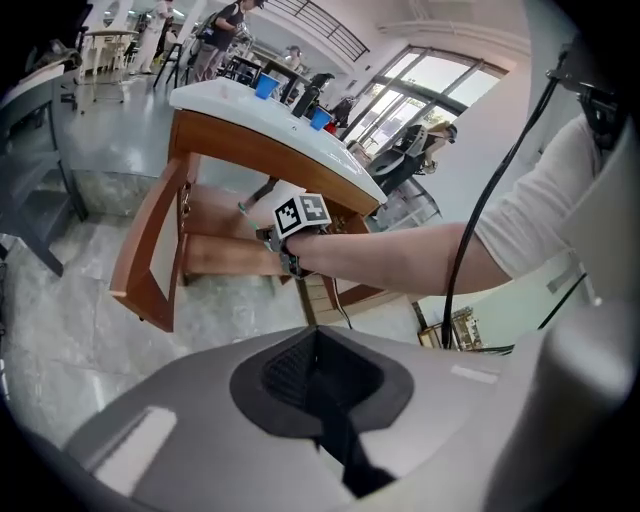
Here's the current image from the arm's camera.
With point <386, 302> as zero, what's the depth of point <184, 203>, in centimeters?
-132.9 centimeters.
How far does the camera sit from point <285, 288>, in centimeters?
97.4 centimeters.
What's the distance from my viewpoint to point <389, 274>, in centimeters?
20.4 centimeters.
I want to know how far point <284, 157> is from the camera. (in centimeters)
26.5 centimeters.
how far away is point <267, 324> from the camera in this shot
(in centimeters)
78.1 centimeters.
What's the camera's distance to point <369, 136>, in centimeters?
304.8 centimeters.
